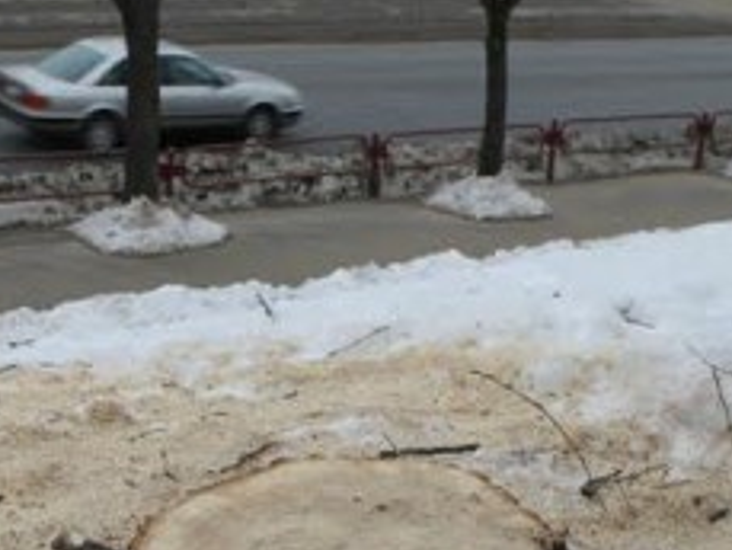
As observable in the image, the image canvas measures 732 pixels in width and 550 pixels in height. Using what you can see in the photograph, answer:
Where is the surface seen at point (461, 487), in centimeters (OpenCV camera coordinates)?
(28, 63, 473)

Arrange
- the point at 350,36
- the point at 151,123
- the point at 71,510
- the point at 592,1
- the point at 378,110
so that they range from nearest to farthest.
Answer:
the point at 71,510
the point at 151,123
the point at 378,110
the point at 350,36
the point at 592,1

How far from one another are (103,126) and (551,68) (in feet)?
38.0

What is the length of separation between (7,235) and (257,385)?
34.7 feet

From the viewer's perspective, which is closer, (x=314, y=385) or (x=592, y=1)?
(x=314, y=385)

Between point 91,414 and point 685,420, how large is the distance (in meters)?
2.10

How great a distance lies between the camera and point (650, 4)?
3994cm

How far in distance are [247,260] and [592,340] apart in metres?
9.67

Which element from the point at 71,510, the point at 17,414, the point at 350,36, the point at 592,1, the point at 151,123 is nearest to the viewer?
the point at 71,510

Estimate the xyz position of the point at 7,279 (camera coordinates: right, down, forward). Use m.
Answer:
(-3.32, 0.04, 14.45)

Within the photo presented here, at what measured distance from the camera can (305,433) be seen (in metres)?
5.45

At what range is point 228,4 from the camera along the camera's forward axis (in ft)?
108

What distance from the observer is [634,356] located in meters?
5.95

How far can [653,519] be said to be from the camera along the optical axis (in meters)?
4.92

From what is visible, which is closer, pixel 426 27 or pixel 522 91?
pixel 522 91

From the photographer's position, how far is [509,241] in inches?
685

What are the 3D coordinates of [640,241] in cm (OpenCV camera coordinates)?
(153, -18, 911)

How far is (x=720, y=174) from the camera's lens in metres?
21.8

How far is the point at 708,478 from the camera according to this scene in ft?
17.1

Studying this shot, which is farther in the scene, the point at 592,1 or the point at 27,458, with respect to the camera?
the point at 592,1

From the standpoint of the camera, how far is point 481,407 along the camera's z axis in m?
5.71

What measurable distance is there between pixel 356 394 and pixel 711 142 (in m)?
18.3

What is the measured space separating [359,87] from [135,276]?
11.5 m
